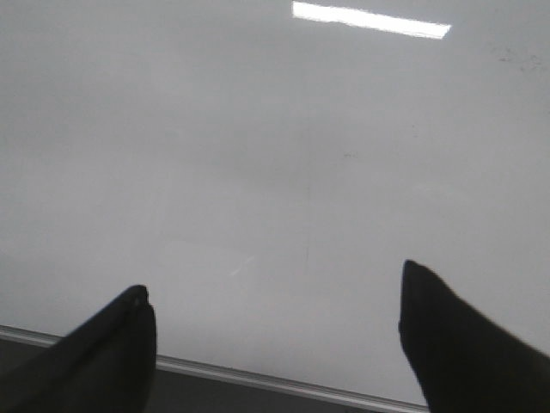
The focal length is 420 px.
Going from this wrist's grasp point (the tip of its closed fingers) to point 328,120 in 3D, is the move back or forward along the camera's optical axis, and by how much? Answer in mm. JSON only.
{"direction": "forward", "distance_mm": 221}

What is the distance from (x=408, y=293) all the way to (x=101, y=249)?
358 millimetres

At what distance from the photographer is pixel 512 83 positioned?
1.027 feet

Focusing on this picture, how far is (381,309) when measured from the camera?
39.5 centimetres

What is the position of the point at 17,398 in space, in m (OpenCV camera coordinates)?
(-0.039, 0.031, 0.065)

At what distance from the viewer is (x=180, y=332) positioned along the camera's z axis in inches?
17.10

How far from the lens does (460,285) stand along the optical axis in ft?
1.236

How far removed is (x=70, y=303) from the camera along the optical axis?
437 mm

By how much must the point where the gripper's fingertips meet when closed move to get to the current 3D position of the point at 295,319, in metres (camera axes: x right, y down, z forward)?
(0.019, 0.087, 0.294)

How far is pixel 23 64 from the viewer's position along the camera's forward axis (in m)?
0.351

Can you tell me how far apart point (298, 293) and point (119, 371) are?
318 millimetres

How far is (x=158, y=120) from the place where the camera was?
35.5 cm

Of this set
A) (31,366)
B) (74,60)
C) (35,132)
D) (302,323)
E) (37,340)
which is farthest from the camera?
(37,340)

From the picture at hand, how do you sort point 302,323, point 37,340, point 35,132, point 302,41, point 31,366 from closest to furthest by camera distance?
point 31,366 < point 302,41 < point 35,132 < point 302,323 < point 37,340

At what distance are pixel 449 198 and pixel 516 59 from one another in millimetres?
112

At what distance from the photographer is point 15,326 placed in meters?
0.456

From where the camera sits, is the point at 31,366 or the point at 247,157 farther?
the point at 247,157

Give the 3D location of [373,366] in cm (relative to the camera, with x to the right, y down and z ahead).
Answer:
(9.9, 16.7, 41.9)

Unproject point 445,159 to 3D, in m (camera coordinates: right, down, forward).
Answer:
(0.138, -0.029, 0.338)

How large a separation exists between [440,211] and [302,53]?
171mm

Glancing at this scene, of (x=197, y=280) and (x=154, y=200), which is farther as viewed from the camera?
(x=197, y=280)

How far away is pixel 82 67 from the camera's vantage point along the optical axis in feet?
1.136

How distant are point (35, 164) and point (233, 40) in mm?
212

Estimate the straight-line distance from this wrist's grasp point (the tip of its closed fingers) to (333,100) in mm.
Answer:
245

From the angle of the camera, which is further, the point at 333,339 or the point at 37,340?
the point at 37,340

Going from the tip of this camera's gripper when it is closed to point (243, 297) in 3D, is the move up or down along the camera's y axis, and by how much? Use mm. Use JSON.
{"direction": "down", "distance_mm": 65}

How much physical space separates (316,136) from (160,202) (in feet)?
0.501
